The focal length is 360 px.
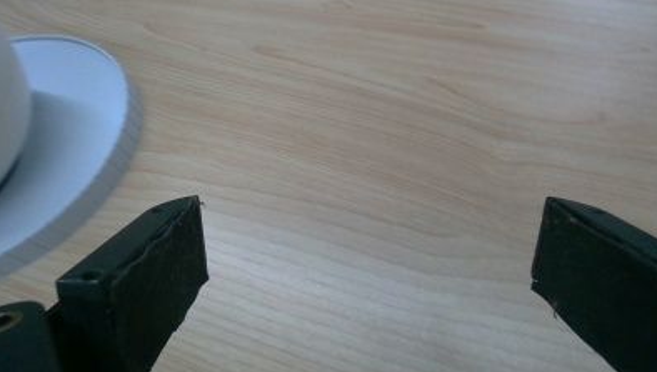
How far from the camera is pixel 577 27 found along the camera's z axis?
23.1 cm

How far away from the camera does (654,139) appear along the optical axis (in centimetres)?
18.6

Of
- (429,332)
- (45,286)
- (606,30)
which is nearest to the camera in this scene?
(429,332)

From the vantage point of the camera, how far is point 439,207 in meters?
0.18

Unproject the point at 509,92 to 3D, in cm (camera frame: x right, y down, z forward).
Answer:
(10.6, -5.5, 20.8)

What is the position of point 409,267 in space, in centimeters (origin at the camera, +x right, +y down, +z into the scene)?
(3.7, 3.7, 16.3)

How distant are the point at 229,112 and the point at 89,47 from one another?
0.11 m

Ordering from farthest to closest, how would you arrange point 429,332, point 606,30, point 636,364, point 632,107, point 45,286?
point 606,30 → point 632,107 → point 45,286 → point 429,332 → point 636,364

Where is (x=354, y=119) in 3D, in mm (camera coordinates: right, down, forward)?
(15, -38, 207)

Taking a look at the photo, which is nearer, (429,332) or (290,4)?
(429,332)

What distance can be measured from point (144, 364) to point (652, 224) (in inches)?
8.20

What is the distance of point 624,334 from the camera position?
0.07 meters

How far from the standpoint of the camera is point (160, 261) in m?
0.07

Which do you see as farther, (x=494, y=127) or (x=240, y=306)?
(x=494, y=127)

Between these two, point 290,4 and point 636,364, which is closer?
point 636,364

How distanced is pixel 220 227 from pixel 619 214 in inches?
7.52

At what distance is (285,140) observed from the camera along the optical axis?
0.20 metres

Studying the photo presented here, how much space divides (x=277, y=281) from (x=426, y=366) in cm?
7.2

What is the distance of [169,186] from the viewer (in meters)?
0.20

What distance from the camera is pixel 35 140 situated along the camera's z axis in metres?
0.20

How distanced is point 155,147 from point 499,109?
19.6 centimetres

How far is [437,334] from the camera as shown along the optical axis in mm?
149

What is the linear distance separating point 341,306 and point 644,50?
0.24 meters
